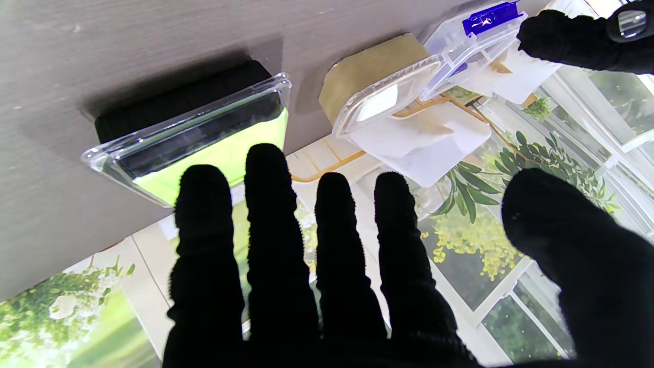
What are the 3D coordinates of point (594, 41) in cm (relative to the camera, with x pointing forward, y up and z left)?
(19.4, 9.9, -18.5)

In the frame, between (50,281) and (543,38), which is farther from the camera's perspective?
(50,281)

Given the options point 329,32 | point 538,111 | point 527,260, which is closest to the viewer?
point 329,32

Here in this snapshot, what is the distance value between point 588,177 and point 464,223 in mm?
470

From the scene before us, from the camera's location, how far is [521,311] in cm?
48.8

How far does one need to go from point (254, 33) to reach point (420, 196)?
16.75 inches

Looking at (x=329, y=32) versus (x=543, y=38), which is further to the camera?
(x=329, y=32)

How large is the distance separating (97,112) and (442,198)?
1.731 ft

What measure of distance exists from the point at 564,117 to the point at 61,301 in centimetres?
122.3

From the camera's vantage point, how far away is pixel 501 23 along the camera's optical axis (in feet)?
1.422

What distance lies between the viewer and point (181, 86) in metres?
0.219

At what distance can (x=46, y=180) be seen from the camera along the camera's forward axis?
21.8 centimetres

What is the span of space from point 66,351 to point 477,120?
0.881 m

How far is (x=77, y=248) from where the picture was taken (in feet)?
1.168

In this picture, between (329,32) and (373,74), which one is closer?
(329,32)

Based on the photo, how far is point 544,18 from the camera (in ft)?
0.681

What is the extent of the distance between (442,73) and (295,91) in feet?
0.815

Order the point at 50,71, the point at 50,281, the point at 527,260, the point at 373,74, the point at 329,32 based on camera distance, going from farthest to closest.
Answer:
the point at 527,260 → the point at 50,281 → the point at 373,74 → the point at 329,32 → the point at 50,71

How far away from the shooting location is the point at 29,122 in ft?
0.548

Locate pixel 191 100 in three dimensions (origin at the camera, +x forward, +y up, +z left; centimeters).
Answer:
(21.1, 6.1, 10.8)

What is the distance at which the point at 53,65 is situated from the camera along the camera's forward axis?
14.7 centimetres

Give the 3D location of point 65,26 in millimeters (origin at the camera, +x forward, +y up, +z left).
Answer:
(134, 76, 132)

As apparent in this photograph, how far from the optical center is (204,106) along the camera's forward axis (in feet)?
0.660
